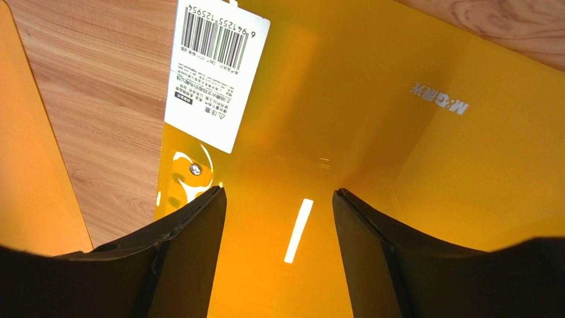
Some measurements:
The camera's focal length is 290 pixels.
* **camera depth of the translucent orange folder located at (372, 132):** 14 cm.
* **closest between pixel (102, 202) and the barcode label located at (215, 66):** The barcode label located at (215, 66).
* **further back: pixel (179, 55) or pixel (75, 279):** Pixel (179, 55).
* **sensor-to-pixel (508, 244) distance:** 15 cm.
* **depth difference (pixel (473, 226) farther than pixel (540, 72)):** 4 cm.
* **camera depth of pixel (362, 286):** 10 cm.
